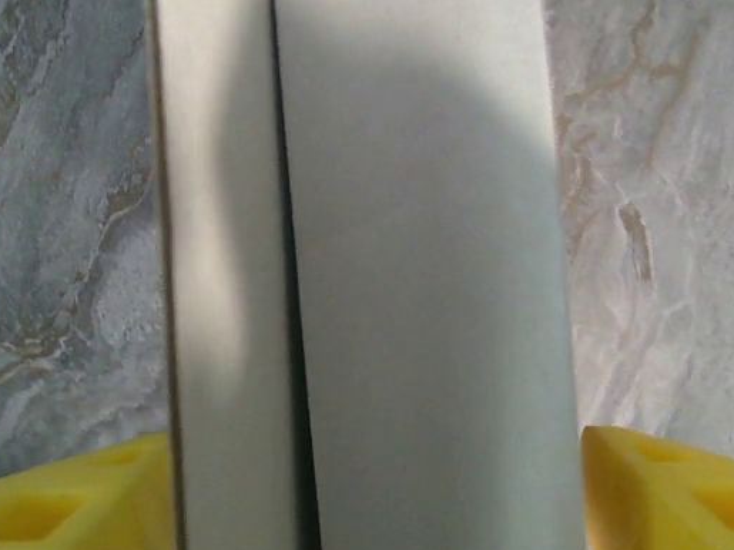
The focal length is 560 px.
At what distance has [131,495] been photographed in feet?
0.244

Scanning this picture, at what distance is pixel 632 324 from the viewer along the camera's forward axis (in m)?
0.172

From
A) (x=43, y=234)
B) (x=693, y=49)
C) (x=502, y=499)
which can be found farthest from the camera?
(x=43, y=234)

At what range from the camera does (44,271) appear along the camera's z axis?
0.874 ft

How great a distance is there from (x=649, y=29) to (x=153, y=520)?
183 mm

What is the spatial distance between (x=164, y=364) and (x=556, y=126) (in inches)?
7.18

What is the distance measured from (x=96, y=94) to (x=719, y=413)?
273 mm

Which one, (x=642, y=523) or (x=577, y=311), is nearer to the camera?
(x=642, y=523)

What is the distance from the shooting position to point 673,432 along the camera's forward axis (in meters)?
0.169

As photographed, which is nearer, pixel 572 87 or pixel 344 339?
pixel 344 339

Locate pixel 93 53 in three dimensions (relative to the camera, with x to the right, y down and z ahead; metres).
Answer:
(-0.125, -0.101, 0.252)

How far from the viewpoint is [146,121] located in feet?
0.791

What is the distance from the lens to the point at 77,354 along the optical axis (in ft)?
0.852

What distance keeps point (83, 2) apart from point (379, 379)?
266 mm

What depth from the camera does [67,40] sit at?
25.8 cm

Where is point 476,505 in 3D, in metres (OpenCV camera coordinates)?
(0.013, 0.028, 0.068)

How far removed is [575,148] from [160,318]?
17.9cm

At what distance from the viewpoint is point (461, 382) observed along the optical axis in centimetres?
6.8

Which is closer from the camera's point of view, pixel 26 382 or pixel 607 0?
pixel 607 0

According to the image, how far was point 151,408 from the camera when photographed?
244 millimetres

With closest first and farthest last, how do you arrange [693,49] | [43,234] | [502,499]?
1. [502,499]
2. [693,49]
3. [43,234]

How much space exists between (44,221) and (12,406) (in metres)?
0.092

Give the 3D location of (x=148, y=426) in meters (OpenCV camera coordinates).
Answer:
(-0.094, 0.065, 0.245)
